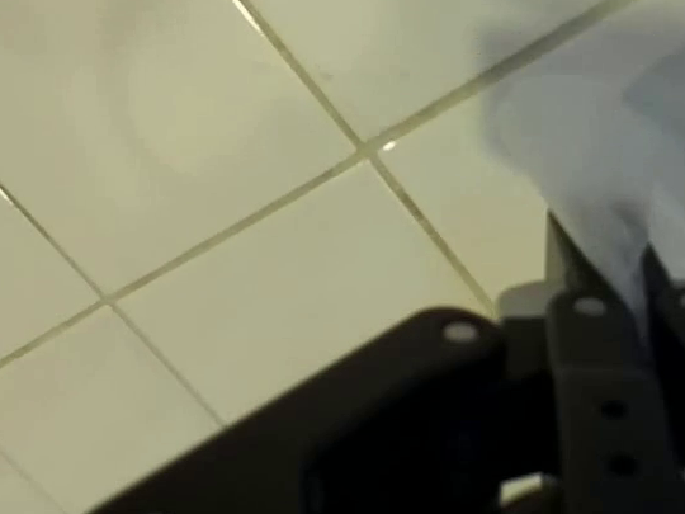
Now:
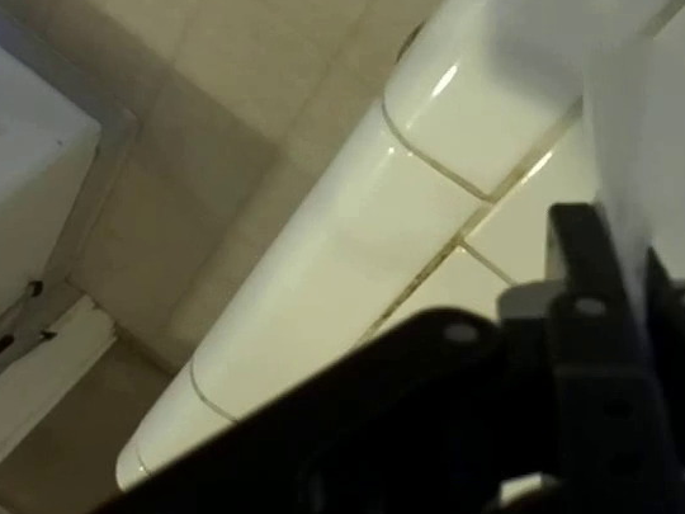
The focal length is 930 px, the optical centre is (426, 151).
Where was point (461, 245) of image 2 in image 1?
out of view
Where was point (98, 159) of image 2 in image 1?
out of view
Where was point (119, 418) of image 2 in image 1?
out of view
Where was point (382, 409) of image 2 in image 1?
on the gripper
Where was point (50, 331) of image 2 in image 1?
out of view
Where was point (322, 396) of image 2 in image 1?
on the gripper
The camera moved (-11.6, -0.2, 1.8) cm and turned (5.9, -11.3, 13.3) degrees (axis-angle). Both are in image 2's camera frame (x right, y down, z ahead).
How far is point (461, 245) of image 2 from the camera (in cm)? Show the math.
Same point in image 1: out of view, so can't triangulate
Estimated depth ≈ 26.4 cm
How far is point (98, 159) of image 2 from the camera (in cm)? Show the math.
Same point in image 1: out of view, so can't triangulate
Estimated depth ≈ 167.6 cm
